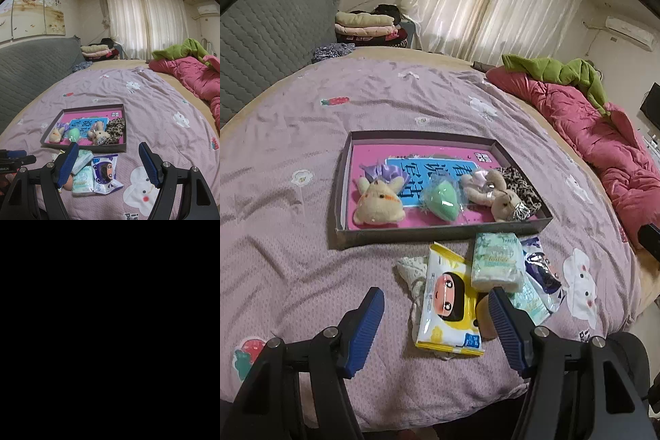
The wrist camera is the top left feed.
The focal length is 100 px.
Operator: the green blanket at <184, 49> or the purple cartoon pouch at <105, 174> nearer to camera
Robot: purple cartoon pouch
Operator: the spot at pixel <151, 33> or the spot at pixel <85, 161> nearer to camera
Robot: spot at pixel <85, 161>
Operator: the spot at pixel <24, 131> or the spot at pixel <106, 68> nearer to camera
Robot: spot at pixel <24, 131>
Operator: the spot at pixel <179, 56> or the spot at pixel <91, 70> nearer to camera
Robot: spot at pixel <179, 56>
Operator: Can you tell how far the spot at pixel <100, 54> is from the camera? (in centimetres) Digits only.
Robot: 171.1
